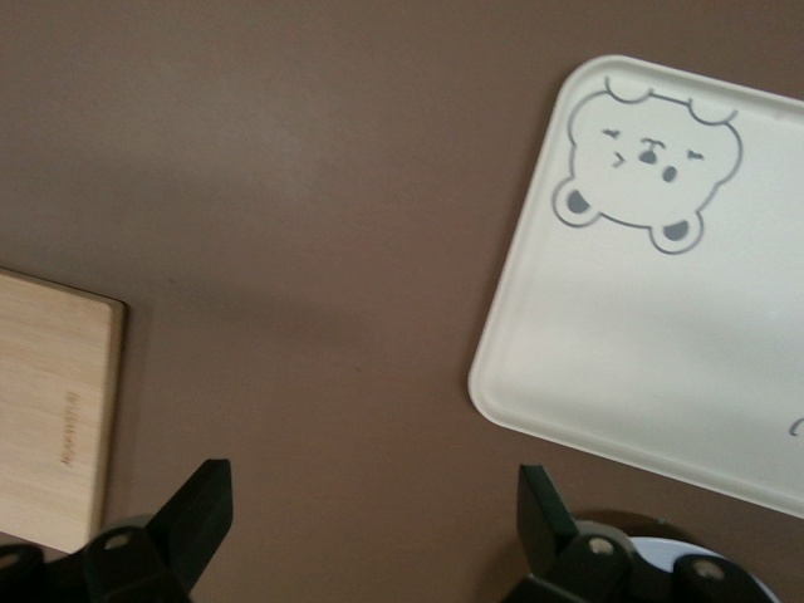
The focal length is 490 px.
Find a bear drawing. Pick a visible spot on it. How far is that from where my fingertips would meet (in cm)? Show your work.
Where the fingertips would meet: at (375, 490), depth ≈ 16.4 cm
Bear drawing: at (637, 189), depth ≈ 33.3 cm
Ahead = object depth - fingertip depth = 33.3 - 16.4 = 16.9 cm
Right of the fingertips ≈ 17.0 cm
Down from the fingertips ≈ -14.3 cm
Straight-line distance = sqrt(ahead^2 + right^2 + down^2) = sqrt(16.9^2 + 17.0^2 + (-14.3)^2) = 27.9 cm
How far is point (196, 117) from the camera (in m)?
0.367
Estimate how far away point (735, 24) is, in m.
0.312
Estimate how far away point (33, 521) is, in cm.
43.5
